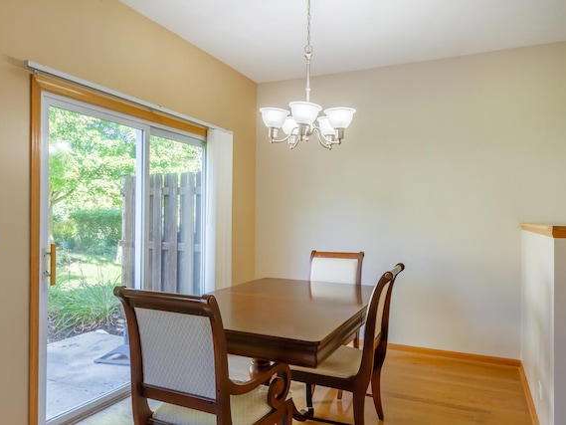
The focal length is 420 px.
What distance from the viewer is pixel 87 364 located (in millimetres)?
2713

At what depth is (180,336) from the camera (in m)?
1.51

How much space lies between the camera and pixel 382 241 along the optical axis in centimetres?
397

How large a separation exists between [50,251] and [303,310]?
57.9 inches

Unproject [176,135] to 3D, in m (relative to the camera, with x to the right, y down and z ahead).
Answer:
(-0.89, -0.64, 3.45)

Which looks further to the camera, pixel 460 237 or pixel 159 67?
pixel 460 237

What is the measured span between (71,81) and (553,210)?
3663 mm

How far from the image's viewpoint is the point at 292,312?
2.05 metres

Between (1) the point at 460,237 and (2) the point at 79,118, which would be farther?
(1) the point at 460,237

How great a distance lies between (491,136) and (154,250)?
2990 millimetres

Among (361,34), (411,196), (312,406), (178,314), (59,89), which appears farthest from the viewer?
(411,196)

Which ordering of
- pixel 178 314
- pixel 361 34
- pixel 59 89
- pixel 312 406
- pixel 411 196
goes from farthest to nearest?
pixel 411 196 > pixel 361 34 > pixel 312 406 > pixel 59 89 > pixel 178 314

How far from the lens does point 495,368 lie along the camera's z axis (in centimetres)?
351

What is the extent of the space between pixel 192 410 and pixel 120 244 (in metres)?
1.60

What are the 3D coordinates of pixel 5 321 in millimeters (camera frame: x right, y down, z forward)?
(-1410, 556, 2093)

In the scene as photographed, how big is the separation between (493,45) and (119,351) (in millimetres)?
3818

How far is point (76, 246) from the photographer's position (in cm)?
257

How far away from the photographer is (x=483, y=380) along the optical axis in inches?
128

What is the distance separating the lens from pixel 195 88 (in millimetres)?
3520

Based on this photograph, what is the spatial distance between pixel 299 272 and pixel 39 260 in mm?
2596

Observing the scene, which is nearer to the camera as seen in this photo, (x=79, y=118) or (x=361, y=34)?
(x=79, y=118)

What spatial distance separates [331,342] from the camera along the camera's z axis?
5.80 feet

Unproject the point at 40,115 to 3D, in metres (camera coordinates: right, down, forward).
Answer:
(-1.32, -0.52, 2.23)
